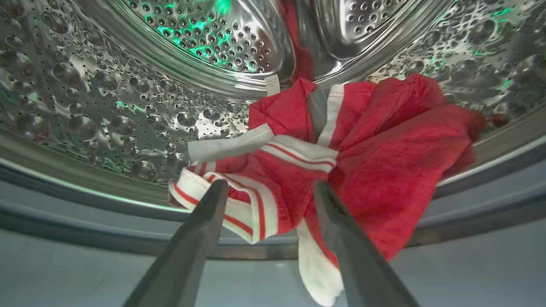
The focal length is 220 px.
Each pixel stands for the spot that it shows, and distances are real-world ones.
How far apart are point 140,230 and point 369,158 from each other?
0.14m

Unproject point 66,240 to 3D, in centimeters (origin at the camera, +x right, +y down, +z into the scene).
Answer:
(-11.6, 4.8, 11.4)

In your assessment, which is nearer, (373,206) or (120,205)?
(373,206)

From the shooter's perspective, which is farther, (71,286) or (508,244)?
(71,286)

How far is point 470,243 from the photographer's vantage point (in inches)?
3.33

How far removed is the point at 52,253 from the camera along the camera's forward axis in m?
0.11

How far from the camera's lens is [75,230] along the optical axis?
0.12 meters

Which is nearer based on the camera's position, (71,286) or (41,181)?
(71,286)

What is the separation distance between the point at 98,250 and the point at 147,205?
0.04m

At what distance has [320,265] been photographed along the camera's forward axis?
4.21 inches

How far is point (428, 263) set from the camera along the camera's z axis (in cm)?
9.3

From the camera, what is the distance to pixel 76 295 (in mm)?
101

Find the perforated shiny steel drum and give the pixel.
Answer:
[102, 105]

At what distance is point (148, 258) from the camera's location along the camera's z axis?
0.13 meters

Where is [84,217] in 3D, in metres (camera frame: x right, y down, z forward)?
(-0.113, 0.038, 0.125)

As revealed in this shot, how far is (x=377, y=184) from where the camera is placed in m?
0.10

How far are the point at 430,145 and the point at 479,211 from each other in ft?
0.12
